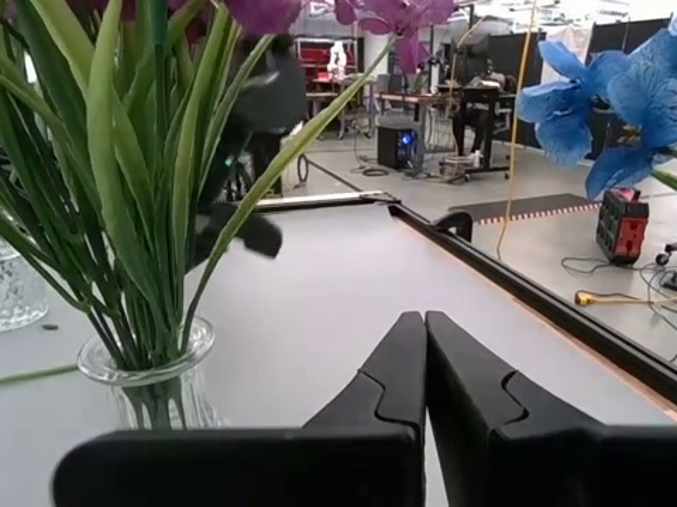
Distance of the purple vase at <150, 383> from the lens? 18 cm
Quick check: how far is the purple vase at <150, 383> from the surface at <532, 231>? 364 cm
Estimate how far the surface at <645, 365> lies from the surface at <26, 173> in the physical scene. 44 cm
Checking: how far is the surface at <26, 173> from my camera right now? 16 cm
